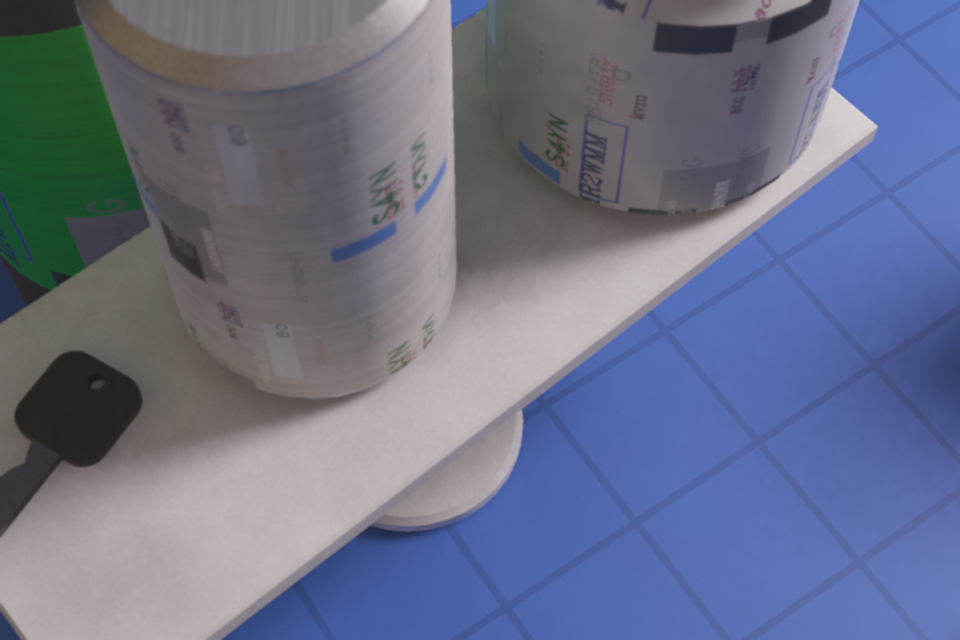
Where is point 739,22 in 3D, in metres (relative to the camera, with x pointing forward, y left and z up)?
(0.316, -0.052, 0.060)

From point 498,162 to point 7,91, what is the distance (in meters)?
0.118

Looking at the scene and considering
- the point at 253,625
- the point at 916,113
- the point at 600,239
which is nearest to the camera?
the point at 600,239

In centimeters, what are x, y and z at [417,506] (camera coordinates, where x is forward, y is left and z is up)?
(44.1, 1.8, -5.3)

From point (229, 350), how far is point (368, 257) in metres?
0.051

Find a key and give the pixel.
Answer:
[67, 424]

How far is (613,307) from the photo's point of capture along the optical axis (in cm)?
37.2

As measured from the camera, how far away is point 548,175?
0.380 m

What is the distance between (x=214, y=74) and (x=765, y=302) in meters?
0.264

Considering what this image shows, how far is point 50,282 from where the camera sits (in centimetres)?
43.3

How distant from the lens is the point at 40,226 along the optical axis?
404 mm

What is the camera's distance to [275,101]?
25.8cm

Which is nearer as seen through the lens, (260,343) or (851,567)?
(260,343)

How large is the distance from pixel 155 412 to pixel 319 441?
39mm

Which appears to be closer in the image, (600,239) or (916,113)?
(600,239)

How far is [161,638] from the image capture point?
1.090 ft

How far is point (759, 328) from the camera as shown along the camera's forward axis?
478 millimetres

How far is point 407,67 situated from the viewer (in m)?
0.270
